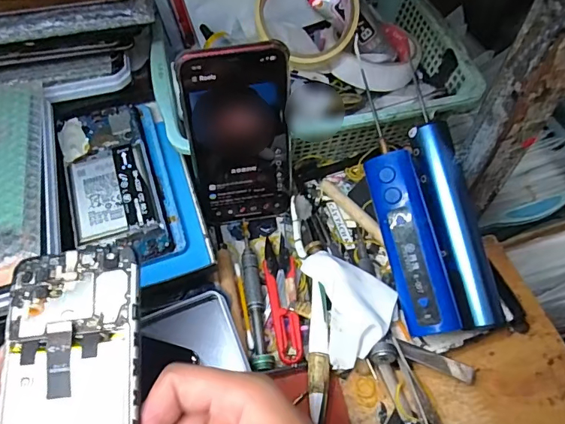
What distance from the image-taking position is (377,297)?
32.9 cm

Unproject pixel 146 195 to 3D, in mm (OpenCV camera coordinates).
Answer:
(-107, -13, 348)

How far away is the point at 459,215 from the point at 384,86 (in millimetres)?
149

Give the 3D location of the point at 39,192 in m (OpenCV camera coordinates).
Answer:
(-0.175, -0.014, 0.313)

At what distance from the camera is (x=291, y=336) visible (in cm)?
33.2

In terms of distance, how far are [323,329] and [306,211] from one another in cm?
9.9

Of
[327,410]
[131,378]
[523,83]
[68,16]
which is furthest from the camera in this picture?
[68,16]

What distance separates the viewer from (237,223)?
15.48 inches

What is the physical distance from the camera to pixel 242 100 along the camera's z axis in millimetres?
320

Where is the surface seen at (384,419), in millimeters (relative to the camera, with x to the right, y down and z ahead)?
(68, 140, 312)

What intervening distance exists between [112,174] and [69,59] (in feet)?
0.375

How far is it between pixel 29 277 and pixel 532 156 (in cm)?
54.9

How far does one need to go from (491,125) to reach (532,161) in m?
0.288

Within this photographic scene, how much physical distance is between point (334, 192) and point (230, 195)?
3.72 inches

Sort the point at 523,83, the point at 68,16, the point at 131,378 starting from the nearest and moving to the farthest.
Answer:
the point at 131,378, the point at 523,83, the point at 68,16

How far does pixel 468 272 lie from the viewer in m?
0.332

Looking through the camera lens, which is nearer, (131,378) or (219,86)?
(131,378)

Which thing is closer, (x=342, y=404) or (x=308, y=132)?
(x=342, y=404)

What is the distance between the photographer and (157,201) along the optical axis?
0.350m

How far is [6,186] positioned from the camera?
31.0 cm

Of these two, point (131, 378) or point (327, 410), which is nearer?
point (131, 378)

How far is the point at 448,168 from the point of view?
0.347 metres

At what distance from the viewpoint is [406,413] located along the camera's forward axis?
31.1cm
